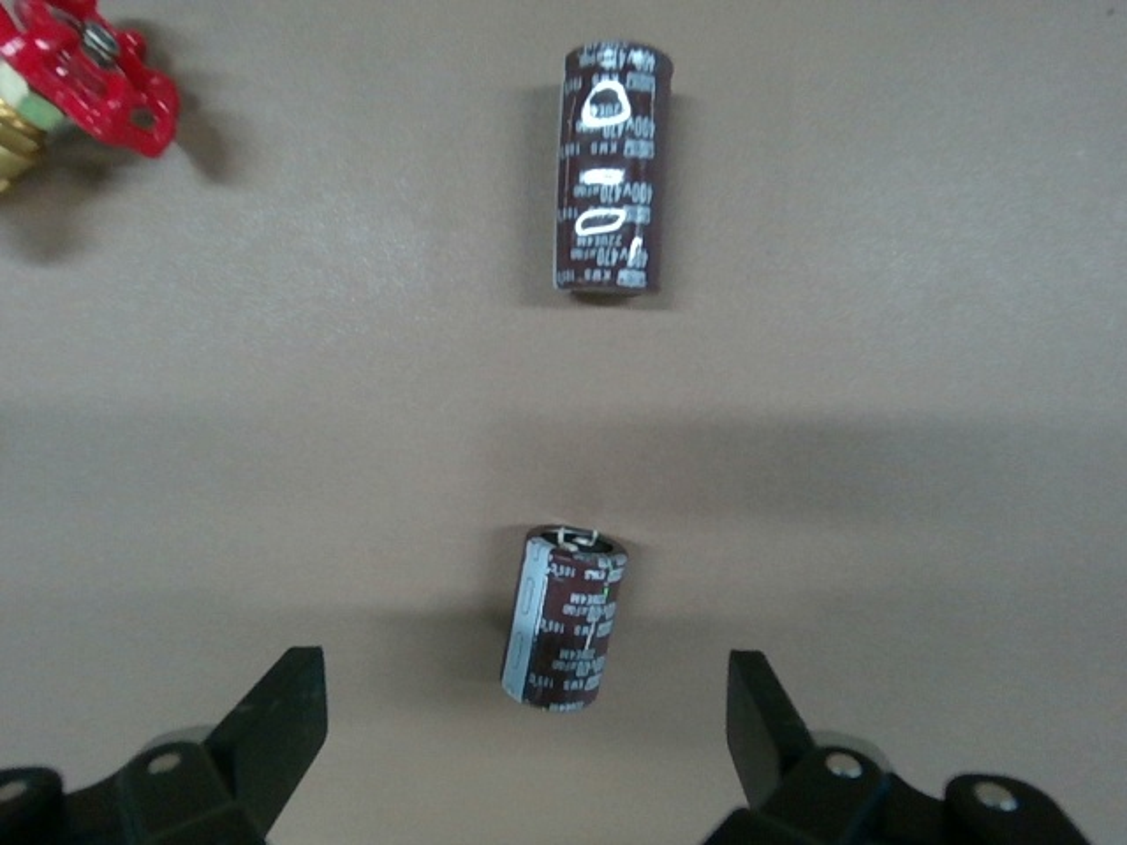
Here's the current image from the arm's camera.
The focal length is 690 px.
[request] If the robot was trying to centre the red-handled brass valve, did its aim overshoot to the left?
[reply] no
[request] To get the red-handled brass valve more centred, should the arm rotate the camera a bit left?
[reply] yes
